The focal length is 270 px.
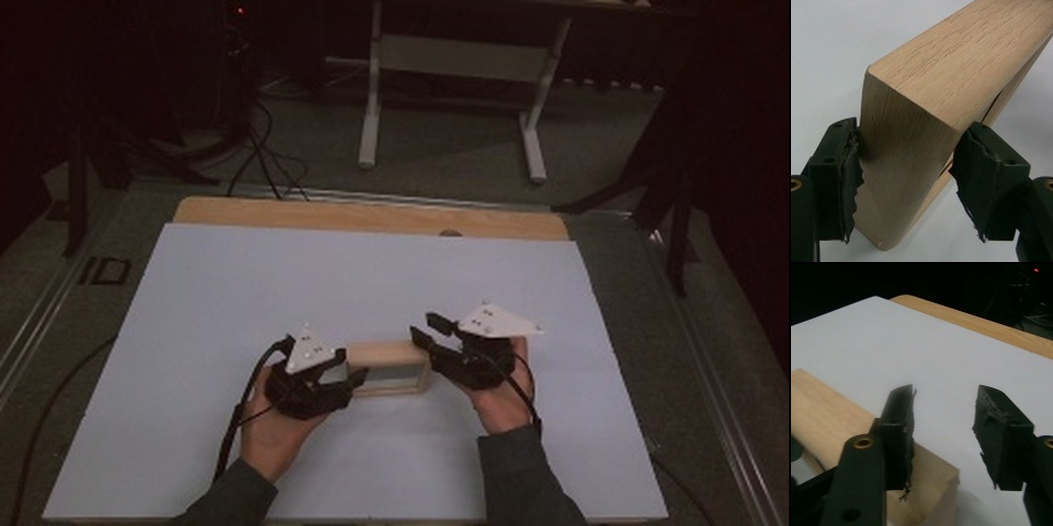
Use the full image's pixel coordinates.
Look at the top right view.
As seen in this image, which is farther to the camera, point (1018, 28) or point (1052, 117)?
point (1052, 117)

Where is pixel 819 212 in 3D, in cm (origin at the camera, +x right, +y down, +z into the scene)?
(-2.9, 2.3, 7.3)

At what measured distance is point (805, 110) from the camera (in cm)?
21.1

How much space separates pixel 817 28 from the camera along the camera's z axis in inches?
11.27

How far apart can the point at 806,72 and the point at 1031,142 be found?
0.206 metres

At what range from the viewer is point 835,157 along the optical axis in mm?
74

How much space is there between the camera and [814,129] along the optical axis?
7.91 inches

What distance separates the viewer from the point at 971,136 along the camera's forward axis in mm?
91

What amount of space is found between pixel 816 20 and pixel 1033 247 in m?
0.310

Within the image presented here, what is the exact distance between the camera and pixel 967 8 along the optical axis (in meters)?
0.133

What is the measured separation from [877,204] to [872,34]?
0.230m

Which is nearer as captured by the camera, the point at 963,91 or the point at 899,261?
the point at 963,91

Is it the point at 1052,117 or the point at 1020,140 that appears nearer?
the point at 1020,140

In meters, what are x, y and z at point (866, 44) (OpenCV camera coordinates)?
(-0.059, -0.093, 0.283)

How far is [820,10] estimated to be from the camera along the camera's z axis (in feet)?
1.015

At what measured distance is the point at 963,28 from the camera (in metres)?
0.113

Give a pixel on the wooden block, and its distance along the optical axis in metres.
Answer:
(942, 108), 0.079 metres

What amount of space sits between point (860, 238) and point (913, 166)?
0.308ft
